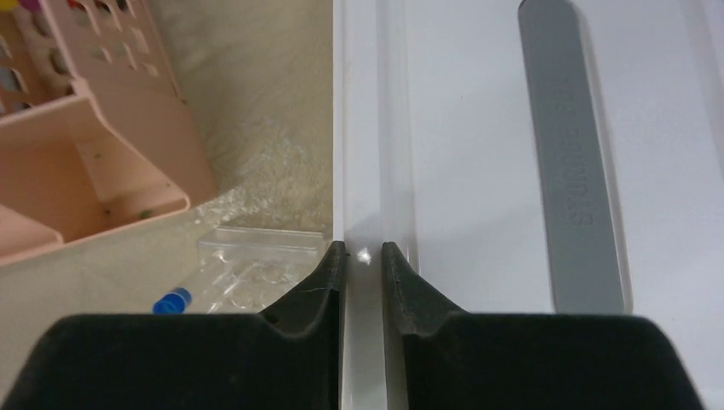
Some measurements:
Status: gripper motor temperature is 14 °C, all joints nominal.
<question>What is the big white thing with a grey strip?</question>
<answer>A white plastic storage box</answer>
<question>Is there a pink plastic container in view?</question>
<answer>Yes, there is a pink plastic container at the upper left.</answer>
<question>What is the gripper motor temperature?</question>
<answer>14 °C</answer>
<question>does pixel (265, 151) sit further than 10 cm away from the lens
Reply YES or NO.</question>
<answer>YES</answer>
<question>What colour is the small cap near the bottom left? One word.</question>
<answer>Blue</answer>
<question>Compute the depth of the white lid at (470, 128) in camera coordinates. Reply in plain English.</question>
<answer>Around 19.3 cm.</answer>
